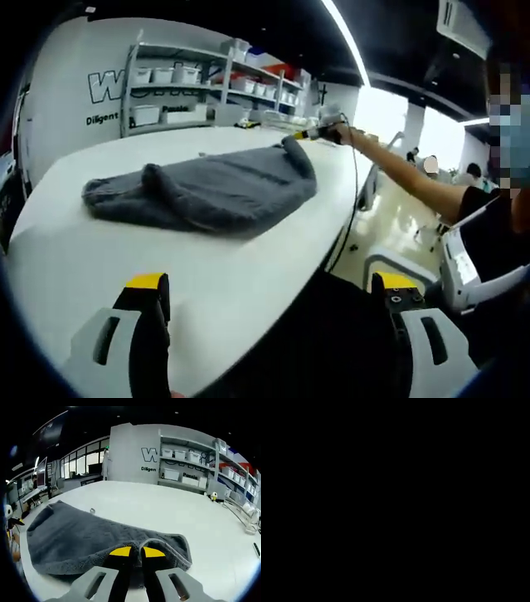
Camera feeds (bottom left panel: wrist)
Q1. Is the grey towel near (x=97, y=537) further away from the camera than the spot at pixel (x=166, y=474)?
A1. No.

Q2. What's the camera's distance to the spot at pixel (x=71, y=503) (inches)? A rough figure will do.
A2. 16 in.

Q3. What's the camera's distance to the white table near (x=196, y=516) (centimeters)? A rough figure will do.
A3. 34 cm.

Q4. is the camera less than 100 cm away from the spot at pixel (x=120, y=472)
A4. No.

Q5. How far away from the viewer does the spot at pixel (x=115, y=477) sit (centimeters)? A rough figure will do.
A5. 274 cm.

